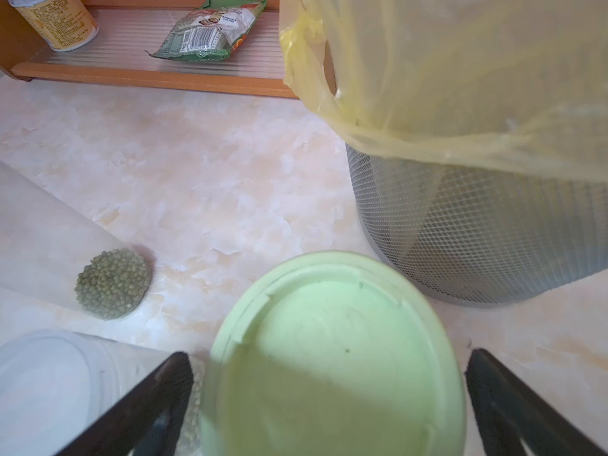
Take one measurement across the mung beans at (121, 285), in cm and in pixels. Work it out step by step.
Actual size ≈ 5.2 cm
Opposite edges: (92, 259), (140, 302)
Size in the image = √((140 - 92)² + (302 - 259)²) = 64 px
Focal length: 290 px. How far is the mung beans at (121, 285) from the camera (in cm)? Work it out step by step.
Depth = focal length × actual size / size in the image = 290 × 5.2 / 64 = 23.6 cm
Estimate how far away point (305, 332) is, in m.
0.093
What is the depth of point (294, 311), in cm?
9.6
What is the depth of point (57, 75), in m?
0.399
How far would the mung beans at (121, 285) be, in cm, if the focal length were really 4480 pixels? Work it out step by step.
Depth = focal length × actual size / size in the image = 4480 × 5.2 / 64 = 364.0 cm
